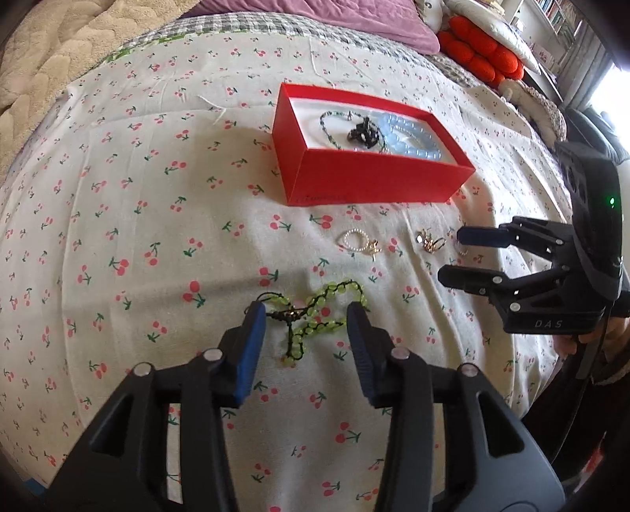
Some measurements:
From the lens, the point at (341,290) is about 15.9 centimetres away.
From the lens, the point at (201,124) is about 19.3 centimetres away.
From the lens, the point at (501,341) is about 15.8 centimetres away.
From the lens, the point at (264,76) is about 23.0 centimetres away.
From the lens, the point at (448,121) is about 31.8 centimetres away.
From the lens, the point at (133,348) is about 11.0 centimetres away.
